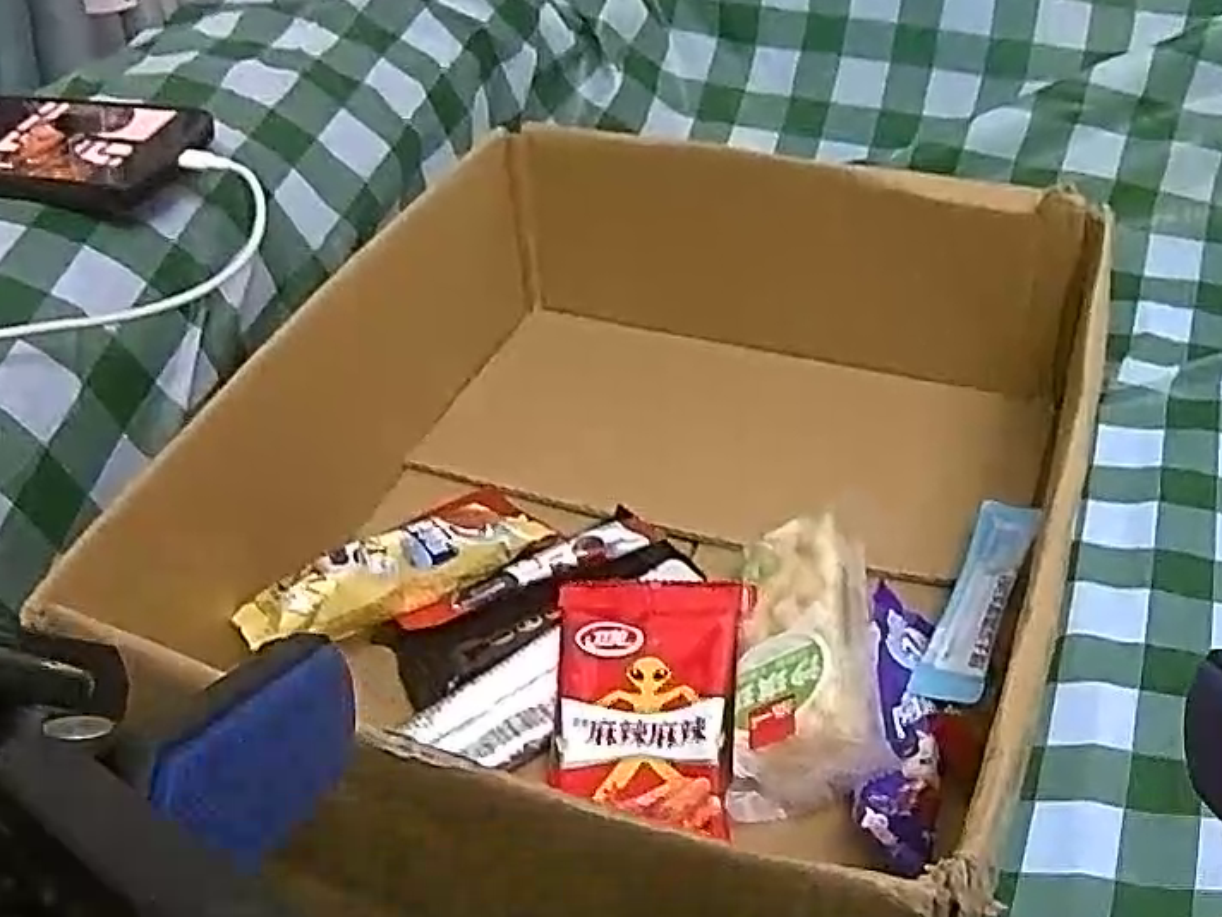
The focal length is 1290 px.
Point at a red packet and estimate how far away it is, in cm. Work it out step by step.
Pixel: (644, 668)
Edge pixels: (558, 699), (727, 710)
Size in pixels = √((727 - 558)² + (710 - 699)²) = 169 px
Actual size ≈ 5.6 cm
Distance = focal length × actual size / size in pixels = 1290 × 5.6 / 169 = 42.7 cm
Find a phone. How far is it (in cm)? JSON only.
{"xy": [100, 157], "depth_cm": 48.7}
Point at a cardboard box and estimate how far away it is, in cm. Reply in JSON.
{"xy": [719, 342], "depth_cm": 61.4}
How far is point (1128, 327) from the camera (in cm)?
66.9
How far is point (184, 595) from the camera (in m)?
0.399
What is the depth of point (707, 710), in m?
0.406
